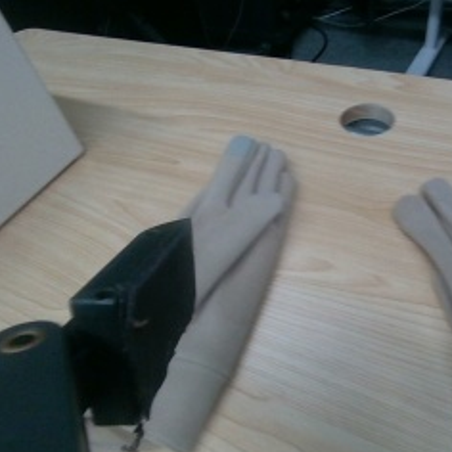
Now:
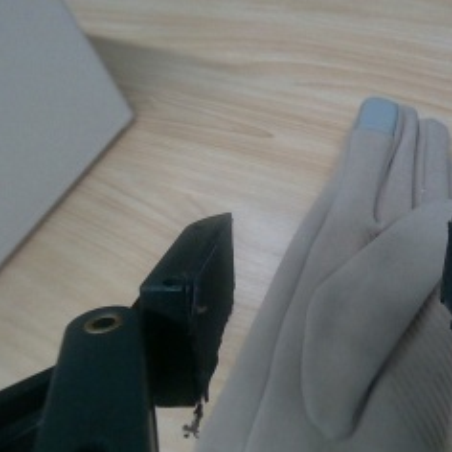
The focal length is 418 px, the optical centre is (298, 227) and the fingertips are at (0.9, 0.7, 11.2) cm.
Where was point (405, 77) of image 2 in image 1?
[273, 125]
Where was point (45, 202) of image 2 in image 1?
[13, 204]
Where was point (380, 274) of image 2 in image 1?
[221, 234]
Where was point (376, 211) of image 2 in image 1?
[229, 201]
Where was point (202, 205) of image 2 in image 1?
[125, 206]
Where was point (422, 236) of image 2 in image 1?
[250, 213]
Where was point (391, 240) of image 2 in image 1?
[231, 215]
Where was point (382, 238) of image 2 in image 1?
[226, 215]
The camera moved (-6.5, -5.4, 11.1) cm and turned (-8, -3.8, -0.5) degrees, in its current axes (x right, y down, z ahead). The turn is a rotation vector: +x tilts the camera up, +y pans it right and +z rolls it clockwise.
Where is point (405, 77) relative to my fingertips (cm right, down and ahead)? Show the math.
In image 1: (273, 125)
Lens distortion: small
Corrected for the turn = (273, 125) rotated by (8, 3.8, 0.5) degrees = (301, 61)
Parallax in x = 301 - 405 = -104 px
Pixels from centre = 301 - 298 = 3 px
Depth = (focal length * move right - pixels from centre * move ahead) / parallax = (418 * (-6.5) - 3 * 11.1) / (-104) = (-2717 - 33.3) / (-104) = -2750.3 / (-104) = 26.4 cm
Right of the camera = (x - centre x) * depth / focal length = (405 - 298) * 26.4 / 418 = 6.8 cm
Down from the camera = (y - centre y) * depth / focal length = (77 - 227) * 26.4 / 418 = -9.5 cm
From the fingertips = (right, down, depth) - fingertips = (6.8, -9.5, 26.4) - (0.9, 0.7, 11.2) = (5.9, -10.2, 15.2) cm
If I closed now, would that point be between the fingertips? no
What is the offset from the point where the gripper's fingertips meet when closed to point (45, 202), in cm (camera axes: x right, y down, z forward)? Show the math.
In image 1: (13, 204)
Lens distortion: small
Corrected for the turn = (13, 204) rotated by (8, 3.8, 0.5) degrees = (48, 144)
Parallax in y = 144 - 202 = -58 px
Pixels from centre = 144 - 227 = -83 px
Depth = (focal length * move down - pixels from centre * move ahead) / parallax = (418 * (-5.4) - (-83) * 11.1) / (-58) = (-2257.2 - (-921.3)) / (-58) = -1335.9 / (-58) = 23.0 cm
Right of the camera = (x - centre x) * depth / focal length = (45 - 298) * 23.0 / 418 = -13.9 cm
Down from the camera = (y - centre y) * depth / focal length = (202 - 227) * 23.0 / 418 = -1.4 cm
From the fingertips = (right, down, depth) - fingertips = (-13.9, -1.4, 23.0) - (0.9, 0.7, 11.2) = (-14.8, -2.1, 11.8) cm
If I closed now, would that point be between the fingertips? no
